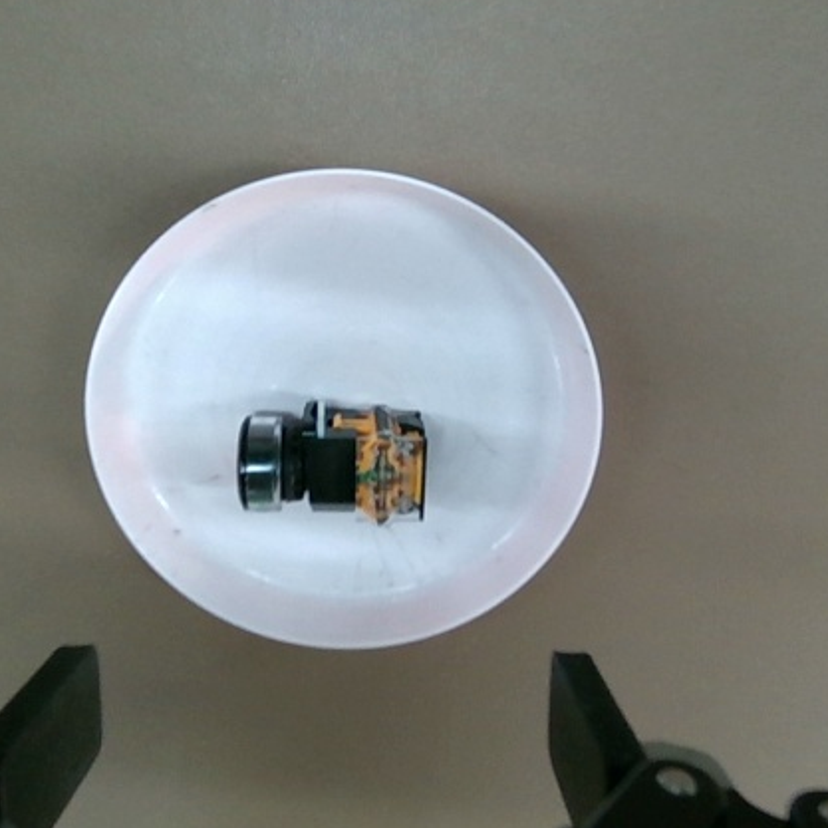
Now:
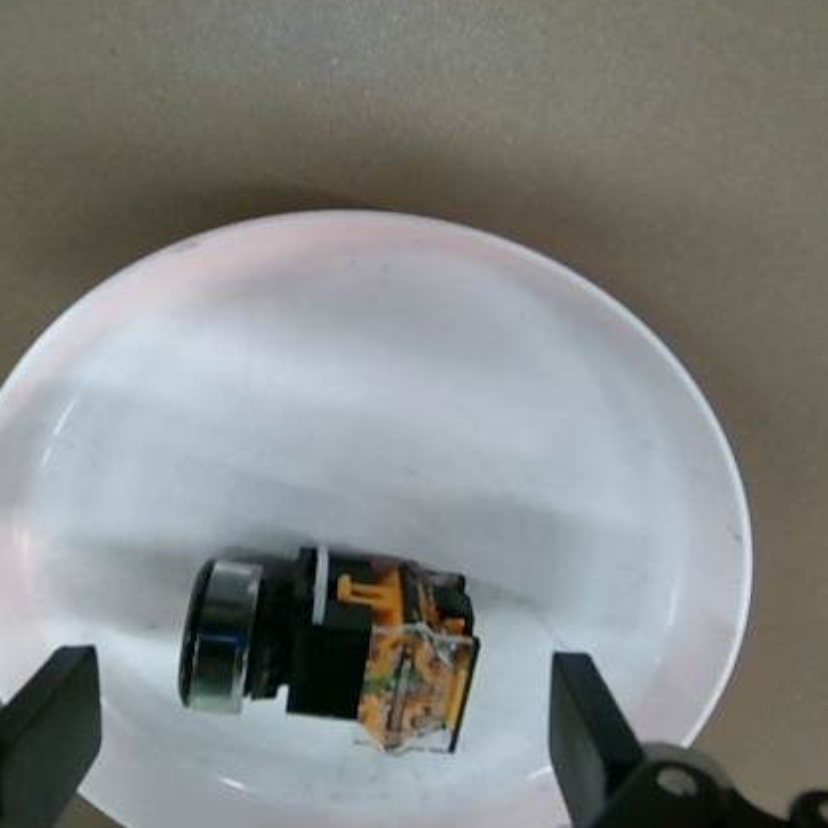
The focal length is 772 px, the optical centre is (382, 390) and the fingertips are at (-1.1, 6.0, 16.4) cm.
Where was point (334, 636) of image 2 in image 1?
[332, 444]
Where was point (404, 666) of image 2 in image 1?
[380, 461]
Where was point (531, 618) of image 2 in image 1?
[469, 435]
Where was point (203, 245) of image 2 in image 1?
[220, 205]
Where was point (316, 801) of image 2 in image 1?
[340, 585]
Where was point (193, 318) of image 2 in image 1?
[219, 255]
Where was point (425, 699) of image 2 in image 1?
[398, 484]
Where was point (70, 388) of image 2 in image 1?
[144, 314]
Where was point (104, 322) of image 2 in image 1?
[161, 266]
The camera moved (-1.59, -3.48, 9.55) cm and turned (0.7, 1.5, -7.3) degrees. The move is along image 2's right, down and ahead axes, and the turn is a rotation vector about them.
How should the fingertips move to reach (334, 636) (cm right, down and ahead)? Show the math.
Same point in image 1: (332, 444)
Lens distortion: small
Without the rotation = (332, 444) rotated by (-0.7, -1.5, 7.3) degrees = (305, 445)
Disparity in y = 445 - 636 = -191 px
Pixels from centre = 445 - 390 = 55 px
Depth = (focal length · move down - pixels from centre · move ahead) / disparity = (772 · (-3.48) - 55 · 9.55) / (-191) = (-2686.56 - 525.25) / (-191) = -3211.81 / (-191) = 16.8 cm
Right of the camera = (x - centre x) · depth / focal length = (334 - 382) · 16.8 / 772 = -1.0 cm
Down from the camera = (y - centre y) · depth / focal length = (636 - 390) · 16.8 / 772 = 5.4 cm
From the fingertips = (right, down, depth) - fingertips = (-1.0, 5.4, 16.8) - (-1.1, 6.0, 16.4) = (0.1, -0.6, 0.4) cm
Between the fingers? maybe
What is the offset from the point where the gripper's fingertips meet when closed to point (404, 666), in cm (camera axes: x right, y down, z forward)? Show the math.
Same point in image 1: (380, 461)
Lens distortion: small
Without the rotation = (380, 461) rotated by (-0.7, -1.5, 7.3) degrees = (350, 468)
Disparity in y = 468 - 666 = -198 px
Pixels from centre = 468 - 390 = 78 px
Depth = (focal length · move down - pixels from centre · move ahead) / disparity = (772 · (-3.48) - 78 · 9.55) / (-198) = (-2686.56 - 744.9) / (-198) = -3431.46 / (-198) = 17.3 cm
Right of the camera = (x - centre x) · depth / focal length = (404 - 382) · 17.3 / 772 = 0.5 cm
Down from the camera = (y - centre y) · depth / focal length = (666 - 390) · 17.3 / 772 = 6.2 cm
From the fingertips = (right, down, depth) - fingertips = (0.5, 6.2, 17.3) - (-1.1, 6.0, 16.4) = (1.6, 0.2, 0.9) cm
Between the fingers? maybe
